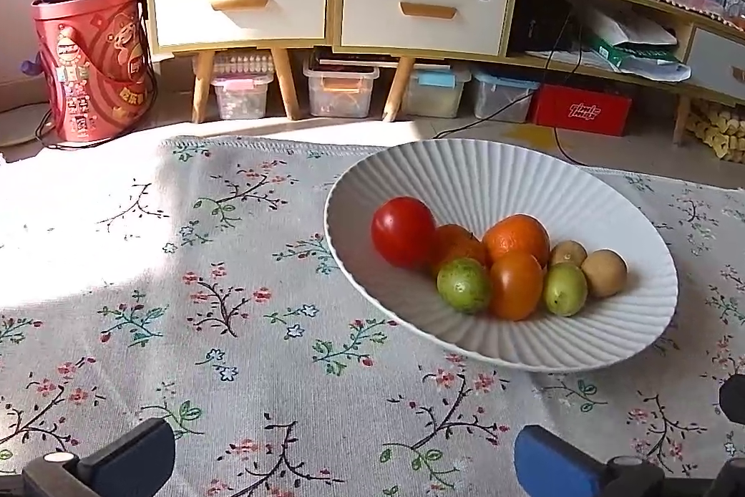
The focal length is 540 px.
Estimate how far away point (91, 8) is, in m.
0.903
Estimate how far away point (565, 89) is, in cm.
118.6
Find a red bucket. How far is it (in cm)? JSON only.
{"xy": [93, 48], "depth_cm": 95.9}
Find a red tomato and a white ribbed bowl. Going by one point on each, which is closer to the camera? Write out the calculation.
Red tomato: pixel (403, 225), depth: about 27.0 cm
White ribbed bowl: pixel (474, 183), depth: about 35.3 cm
Compare the depths: 27.0 < 35.3
Closer: red tomato
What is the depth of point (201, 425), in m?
0.231
